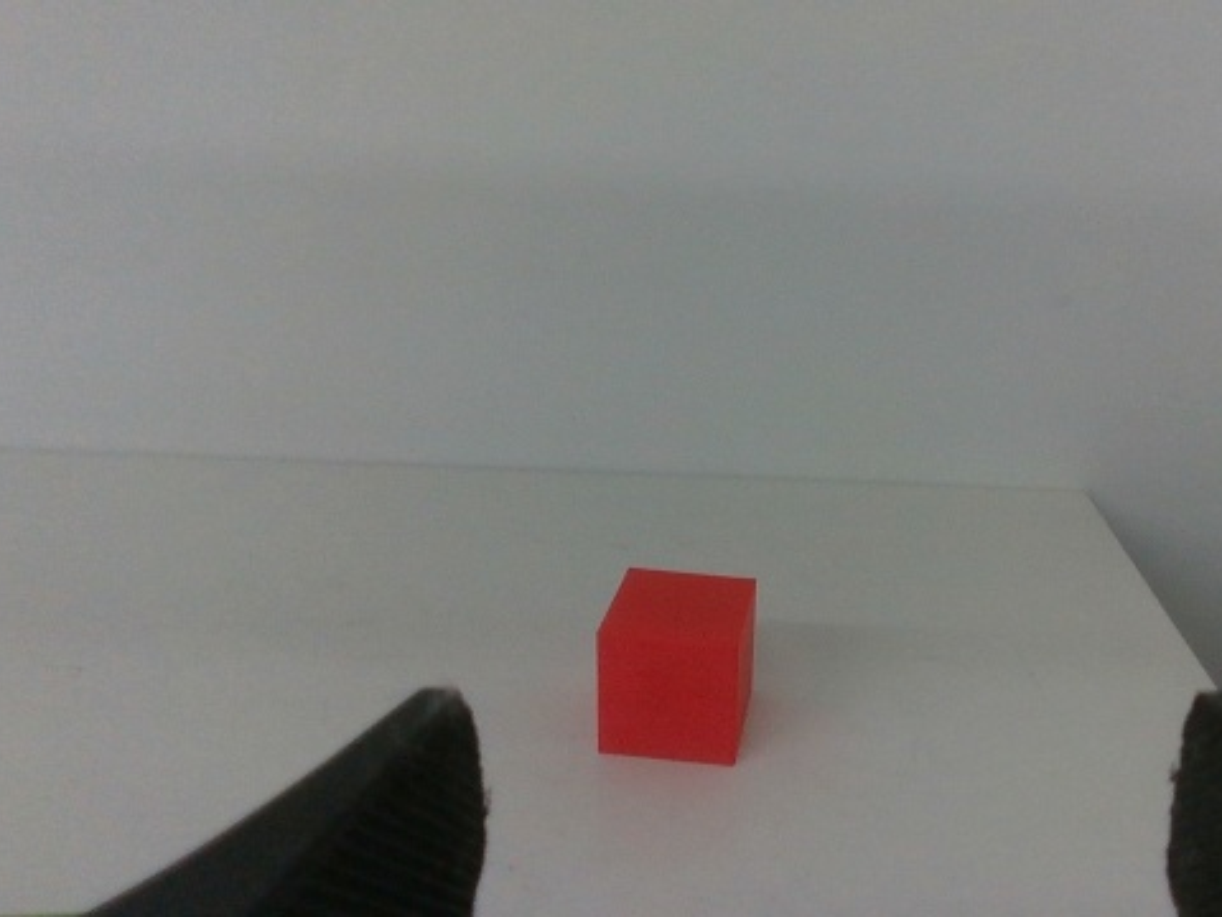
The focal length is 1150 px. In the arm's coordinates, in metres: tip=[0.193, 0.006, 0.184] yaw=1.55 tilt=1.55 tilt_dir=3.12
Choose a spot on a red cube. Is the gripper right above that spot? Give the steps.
Red cube: at (678, 666)
Going straight down, the gripper lands: below the picture
Gap right in the picture: about -0.029 m
Gap up in the picture: about 0.251 m
Picture right, in the arm's axes = (cos(yaw), sin(yaw)) = (cos(1.55), sin(1.55)) = (0.021, 1.000)
Picture up, in the arm's axes = (-sin(yaw), cos(yaw)) = (-1.000, 0.021)
Move = gap right * picture right + gap up * picture up = -0.029 * (0.021, 1.000) + 0.251 * (-1.000, 0.021) = (-0.252, -0.024) m
New position = tip + move = (0.193, 0.006) + (-0.252, -0.024) = (-0.059, -0.018) m
Distance to move = sqrt((-0.252)^2 + (-0.024)^2) = 0.253 m
Lined up (within 0.02 m)? 0.253 >= 0.02, so no
